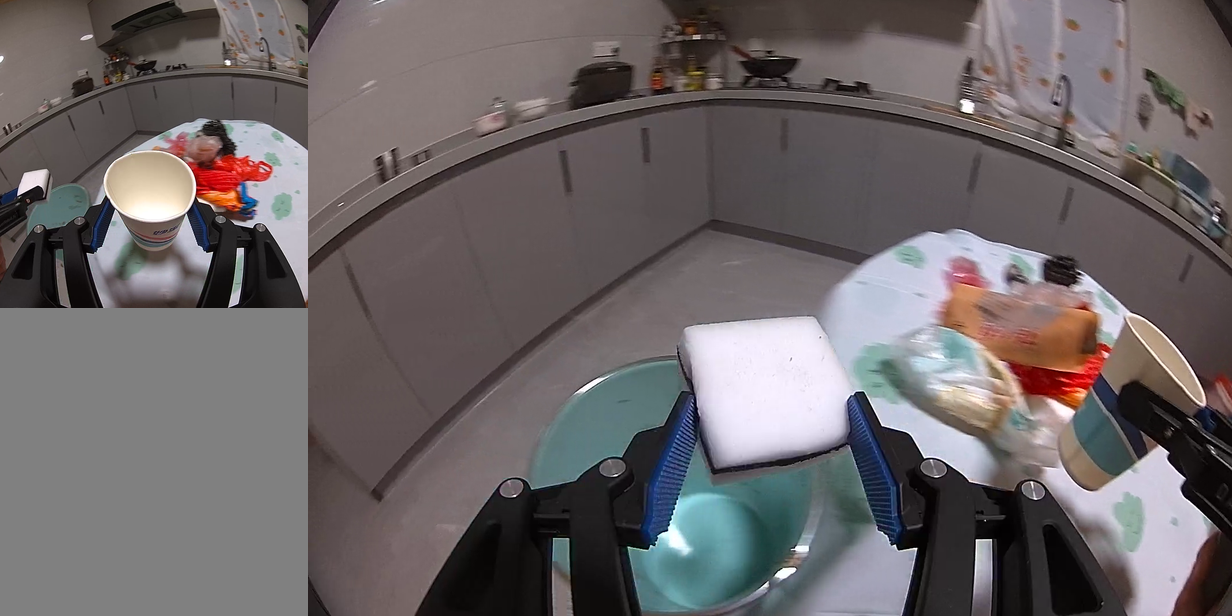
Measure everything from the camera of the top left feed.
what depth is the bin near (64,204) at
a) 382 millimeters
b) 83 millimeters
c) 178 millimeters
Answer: a)
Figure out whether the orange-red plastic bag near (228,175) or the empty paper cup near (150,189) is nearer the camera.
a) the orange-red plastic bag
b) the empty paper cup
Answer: b)
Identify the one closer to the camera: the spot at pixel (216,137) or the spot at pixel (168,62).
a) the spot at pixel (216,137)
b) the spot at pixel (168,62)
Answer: a)
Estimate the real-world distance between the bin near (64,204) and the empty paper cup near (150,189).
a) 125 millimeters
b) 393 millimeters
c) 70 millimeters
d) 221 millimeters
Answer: b)
